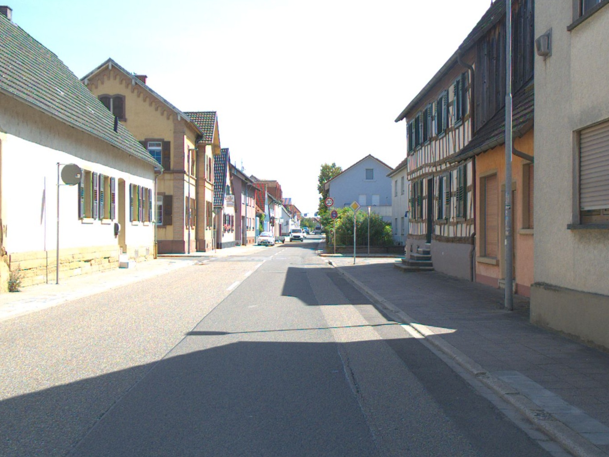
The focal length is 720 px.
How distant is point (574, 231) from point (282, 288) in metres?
10.7

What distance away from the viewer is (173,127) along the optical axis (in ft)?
152

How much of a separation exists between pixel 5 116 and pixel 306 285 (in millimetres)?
8925

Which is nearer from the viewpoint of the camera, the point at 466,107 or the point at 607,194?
the point at 607,194

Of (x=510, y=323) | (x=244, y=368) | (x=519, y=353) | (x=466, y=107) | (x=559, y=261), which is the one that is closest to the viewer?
(x=244, y=368)

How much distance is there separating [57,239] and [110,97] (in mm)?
26920

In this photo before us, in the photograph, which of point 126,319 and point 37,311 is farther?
point 37,311

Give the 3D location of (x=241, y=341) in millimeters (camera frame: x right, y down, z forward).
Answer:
(-857, 1471, 9876)

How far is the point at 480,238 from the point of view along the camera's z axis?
766 inches

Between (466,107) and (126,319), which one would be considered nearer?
(126,319)

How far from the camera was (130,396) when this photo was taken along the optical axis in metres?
6.72

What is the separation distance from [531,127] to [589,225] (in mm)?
4627

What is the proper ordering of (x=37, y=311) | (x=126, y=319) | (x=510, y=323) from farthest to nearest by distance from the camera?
1. (x=37, y=311)
2. (x=126, y=319)
3. (x=510, y=323)

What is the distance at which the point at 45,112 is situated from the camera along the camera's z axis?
18689 mm

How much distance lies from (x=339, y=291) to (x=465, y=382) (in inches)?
452

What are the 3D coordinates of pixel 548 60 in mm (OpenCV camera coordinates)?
(3733, -2448, 11018)

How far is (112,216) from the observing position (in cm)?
2752

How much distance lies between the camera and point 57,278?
821 inches

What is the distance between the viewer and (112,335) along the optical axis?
1059cm

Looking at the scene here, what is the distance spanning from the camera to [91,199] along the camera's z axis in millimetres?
24849

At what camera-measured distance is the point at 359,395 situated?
682cm

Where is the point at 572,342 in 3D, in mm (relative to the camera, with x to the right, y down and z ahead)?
(3560, 1439, 9566)

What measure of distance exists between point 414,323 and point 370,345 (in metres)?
2.48
